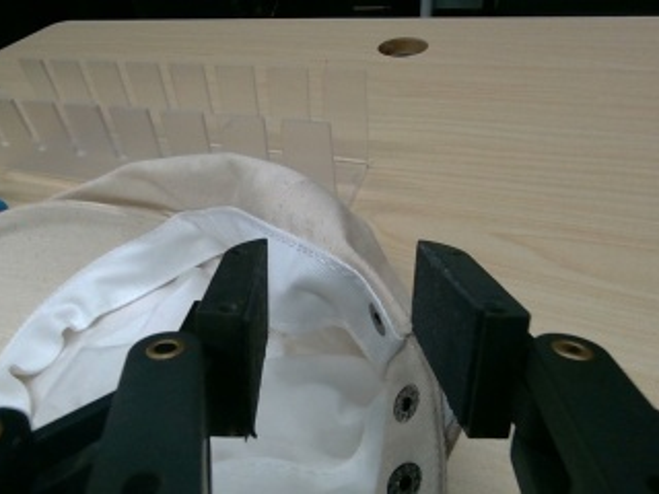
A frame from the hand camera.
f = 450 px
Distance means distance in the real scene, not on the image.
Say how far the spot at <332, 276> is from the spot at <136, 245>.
About 131 mm, straight-line.
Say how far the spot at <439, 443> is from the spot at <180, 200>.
About 164 mm, straight-line.
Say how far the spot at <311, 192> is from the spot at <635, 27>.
About 448 mm, straight-line.
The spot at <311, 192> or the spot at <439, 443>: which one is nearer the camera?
The closer one is the spot at <439, 443>.
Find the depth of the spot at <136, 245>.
The depth is 213 mm.
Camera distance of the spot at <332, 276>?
123 mm.
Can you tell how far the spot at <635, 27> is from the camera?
431 mm from the camera.
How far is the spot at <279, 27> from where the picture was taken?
The spot at <279, 27> sits about 529 mm away.
